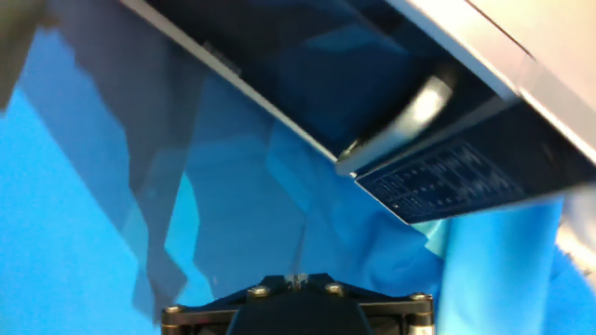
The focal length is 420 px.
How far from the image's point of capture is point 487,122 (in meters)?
0.26

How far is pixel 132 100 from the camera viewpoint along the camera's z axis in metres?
0.45

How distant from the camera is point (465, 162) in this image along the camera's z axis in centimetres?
30.4

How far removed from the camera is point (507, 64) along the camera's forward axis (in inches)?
9.03

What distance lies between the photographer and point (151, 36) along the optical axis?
18.68 inches

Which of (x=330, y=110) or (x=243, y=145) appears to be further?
(x=243, y=145)

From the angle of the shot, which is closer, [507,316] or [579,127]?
[579,127]

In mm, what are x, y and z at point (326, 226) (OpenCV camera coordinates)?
(27, 58, 458)

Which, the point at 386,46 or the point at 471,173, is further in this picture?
the point at 471,173

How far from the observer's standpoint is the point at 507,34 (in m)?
0.24

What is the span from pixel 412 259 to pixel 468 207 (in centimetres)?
13.3

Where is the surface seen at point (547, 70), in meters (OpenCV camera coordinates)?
(0.136, -0.057, 0.234)

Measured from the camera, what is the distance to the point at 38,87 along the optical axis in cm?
43.1

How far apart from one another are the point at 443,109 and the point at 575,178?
8.7cm

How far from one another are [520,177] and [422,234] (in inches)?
7.75

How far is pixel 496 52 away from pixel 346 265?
0.28 meters

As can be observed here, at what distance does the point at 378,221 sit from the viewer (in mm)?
472

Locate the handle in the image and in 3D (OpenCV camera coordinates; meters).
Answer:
(400,117), at (0.065, -0.036, 0.275)
